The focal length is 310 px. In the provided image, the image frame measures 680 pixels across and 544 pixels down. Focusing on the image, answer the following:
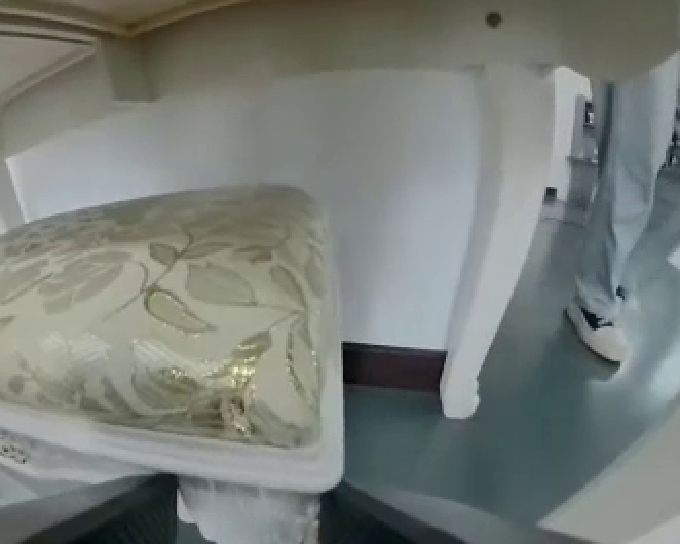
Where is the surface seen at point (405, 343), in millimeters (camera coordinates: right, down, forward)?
(124, 129, 576)

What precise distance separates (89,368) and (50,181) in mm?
637

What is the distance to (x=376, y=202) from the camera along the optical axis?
46.9 cm

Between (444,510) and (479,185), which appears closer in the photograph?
(444,510)

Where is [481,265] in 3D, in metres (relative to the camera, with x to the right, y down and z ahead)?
(0.196, -0.012, 0.437)

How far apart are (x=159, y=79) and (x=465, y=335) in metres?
0.58

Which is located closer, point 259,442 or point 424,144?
point 259,442

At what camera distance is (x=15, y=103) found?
0.32m

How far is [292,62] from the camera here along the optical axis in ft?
1.18

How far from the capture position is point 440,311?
540mm

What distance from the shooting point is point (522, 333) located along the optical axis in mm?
682

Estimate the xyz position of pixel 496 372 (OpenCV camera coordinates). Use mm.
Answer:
(330, 194, 619)

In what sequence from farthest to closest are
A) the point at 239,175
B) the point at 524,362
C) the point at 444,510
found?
1. the point at 524,362
2. the point at 239,175
3. the point at 444,510

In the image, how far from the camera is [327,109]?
0.40 metres

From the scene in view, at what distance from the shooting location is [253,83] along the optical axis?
37.8 centimetres

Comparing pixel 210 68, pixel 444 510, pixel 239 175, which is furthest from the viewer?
pixel 239 175

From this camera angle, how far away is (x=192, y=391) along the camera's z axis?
6.9 cm

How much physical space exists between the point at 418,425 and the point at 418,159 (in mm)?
426

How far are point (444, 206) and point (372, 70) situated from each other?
0.670 ft

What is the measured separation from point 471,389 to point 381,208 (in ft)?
1.11

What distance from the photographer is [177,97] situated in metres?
0.38

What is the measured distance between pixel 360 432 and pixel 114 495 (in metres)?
0.51
